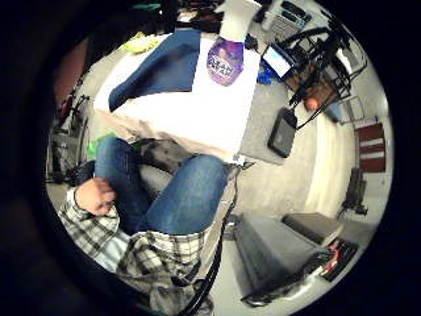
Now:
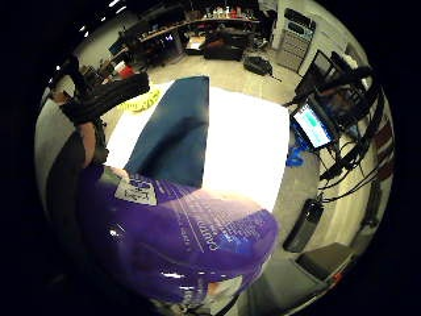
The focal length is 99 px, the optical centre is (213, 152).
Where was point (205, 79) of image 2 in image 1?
[198, 32]
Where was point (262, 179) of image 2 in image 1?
[238, 84]
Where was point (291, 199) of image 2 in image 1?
[265, 104]
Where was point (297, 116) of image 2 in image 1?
[265, 56]
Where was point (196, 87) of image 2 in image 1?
[192, 34]
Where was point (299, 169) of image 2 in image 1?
[268, 86]
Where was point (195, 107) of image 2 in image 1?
[191, 41]
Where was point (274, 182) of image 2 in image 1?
[248, 86]
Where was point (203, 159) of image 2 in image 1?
[193, 69]
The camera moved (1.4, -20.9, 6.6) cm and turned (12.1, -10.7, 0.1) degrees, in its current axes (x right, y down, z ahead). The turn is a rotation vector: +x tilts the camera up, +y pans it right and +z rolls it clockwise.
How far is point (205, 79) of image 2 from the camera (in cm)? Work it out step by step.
Match in image 1: (198, 32)
Lens distortion: too large to triangulate
Depth by eye ≈ 27.0 cm
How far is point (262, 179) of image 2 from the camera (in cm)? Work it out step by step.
Match in image 1: (238, 84)
Lens distortion: too large to triangulate
Depth by eye ≈ 20.6 cm
